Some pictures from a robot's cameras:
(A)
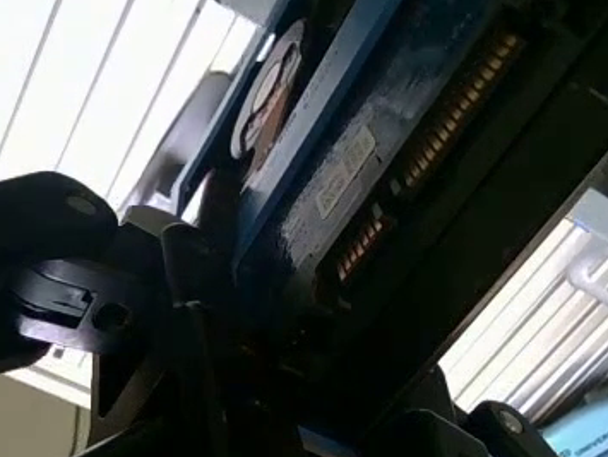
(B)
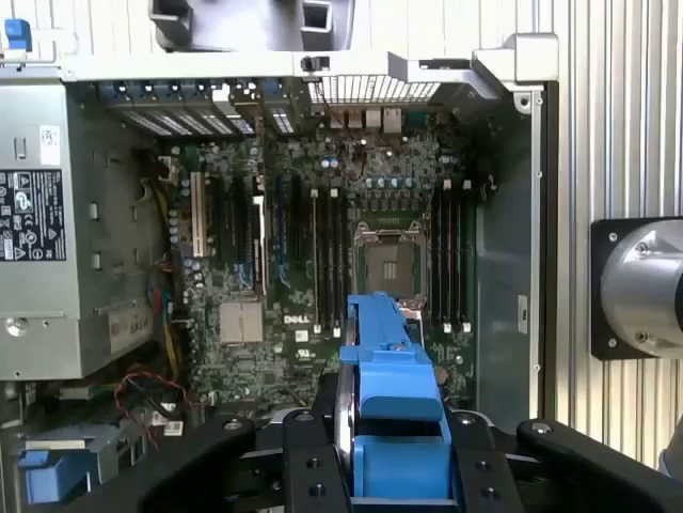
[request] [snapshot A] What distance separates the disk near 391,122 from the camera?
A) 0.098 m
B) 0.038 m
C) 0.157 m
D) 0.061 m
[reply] A)
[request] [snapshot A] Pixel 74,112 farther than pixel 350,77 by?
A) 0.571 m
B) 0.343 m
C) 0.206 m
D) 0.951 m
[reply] B)
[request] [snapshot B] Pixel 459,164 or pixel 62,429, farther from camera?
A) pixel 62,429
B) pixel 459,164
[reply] B)
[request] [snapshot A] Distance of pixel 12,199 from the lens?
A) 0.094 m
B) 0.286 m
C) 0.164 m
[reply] A)
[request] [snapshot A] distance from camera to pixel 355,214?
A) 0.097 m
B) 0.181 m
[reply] A)
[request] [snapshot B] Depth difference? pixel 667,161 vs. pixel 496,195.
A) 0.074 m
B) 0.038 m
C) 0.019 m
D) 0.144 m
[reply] A)
